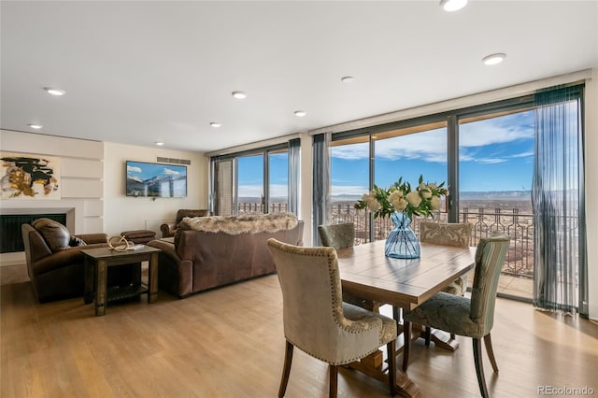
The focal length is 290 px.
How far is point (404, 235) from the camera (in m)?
2.199
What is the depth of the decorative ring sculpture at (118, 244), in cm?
344.0
